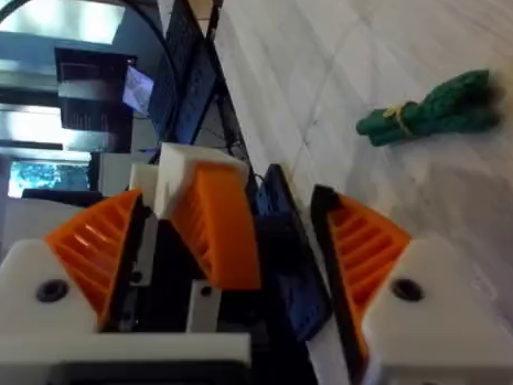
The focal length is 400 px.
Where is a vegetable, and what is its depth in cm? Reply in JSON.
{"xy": [436, 109], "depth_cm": 23.2}
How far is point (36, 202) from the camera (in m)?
0.27
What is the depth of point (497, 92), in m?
0.23
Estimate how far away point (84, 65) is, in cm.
183.6
